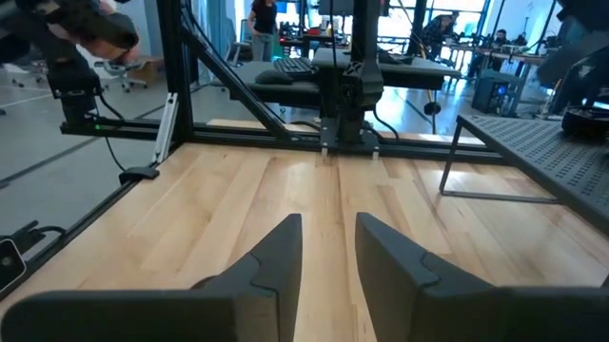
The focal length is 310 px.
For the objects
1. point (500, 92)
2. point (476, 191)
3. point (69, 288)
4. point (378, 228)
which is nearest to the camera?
point (378, 228)

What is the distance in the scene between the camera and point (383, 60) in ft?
3.287

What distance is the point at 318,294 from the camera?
318 mm

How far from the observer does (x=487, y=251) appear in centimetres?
39.5

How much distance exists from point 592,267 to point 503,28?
5030 millimetres

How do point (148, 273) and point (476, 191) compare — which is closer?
point (148, 273)

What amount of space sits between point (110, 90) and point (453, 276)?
16.785 feet

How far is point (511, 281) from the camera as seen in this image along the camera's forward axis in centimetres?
34.9

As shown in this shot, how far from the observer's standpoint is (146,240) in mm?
379

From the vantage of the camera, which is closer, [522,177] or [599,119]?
[599,119]

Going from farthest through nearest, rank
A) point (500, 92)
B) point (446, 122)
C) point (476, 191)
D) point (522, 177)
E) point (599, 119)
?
1. point (500, 92)
2. point (446, 122)
3. point (522, 177)
4. point (476, 191)
5. point (599, 119)

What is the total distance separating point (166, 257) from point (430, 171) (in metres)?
0.491

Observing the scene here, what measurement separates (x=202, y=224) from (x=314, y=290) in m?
0.182

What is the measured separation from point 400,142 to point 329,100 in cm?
36.7

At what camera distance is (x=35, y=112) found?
3.509 meters

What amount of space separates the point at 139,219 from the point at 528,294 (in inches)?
17.92

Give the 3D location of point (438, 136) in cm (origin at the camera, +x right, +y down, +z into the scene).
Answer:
(34.5, -9.4, 77.8)

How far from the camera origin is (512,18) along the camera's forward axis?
416.7cm

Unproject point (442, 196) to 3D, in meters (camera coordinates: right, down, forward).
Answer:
(0.237, 0.039, 0.520)

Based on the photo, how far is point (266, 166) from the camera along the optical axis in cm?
58.5

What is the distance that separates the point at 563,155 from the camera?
33.6 cm

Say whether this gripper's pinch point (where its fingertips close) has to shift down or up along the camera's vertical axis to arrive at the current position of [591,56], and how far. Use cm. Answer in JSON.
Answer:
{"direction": "up", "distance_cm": 13.0}

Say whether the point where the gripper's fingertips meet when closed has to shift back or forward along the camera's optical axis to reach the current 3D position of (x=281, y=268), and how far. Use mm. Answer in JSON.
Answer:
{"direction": "back", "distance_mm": 43}

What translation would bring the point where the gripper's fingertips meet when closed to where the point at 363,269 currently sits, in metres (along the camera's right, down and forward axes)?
(0.008, 0.011, -0.014)

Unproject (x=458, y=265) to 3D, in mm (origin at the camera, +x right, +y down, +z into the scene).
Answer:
(188, 111, 368)

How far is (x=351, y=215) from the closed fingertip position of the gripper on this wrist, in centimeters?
35.2

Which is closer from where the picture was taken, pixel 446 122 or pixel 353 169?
pixel 353 169
